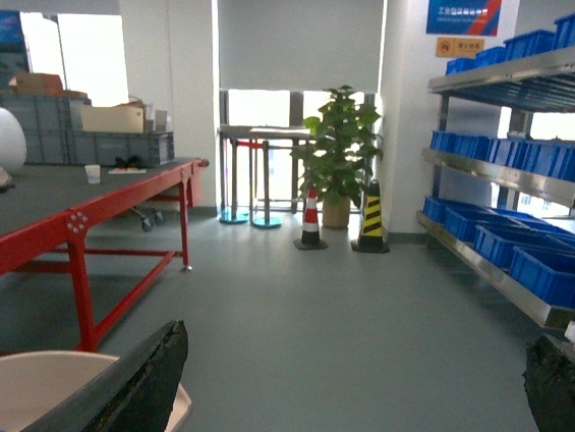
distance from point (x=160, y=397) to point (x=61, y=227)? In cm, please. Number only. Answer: 164.6
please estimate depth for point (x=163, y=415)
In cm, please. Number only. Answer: 8.9
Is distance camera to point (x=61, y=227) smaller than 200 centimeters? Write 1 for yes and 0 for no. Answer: 1
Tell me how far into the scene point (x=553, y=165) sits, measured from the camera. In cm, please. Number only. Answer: 187.2
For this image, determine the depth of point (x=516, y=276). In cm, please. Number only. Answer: 211.4
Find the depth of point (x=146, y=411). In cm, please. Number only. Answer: 8.0
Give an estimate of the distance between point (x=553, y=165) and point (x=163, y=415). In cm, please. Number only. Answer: 221.2
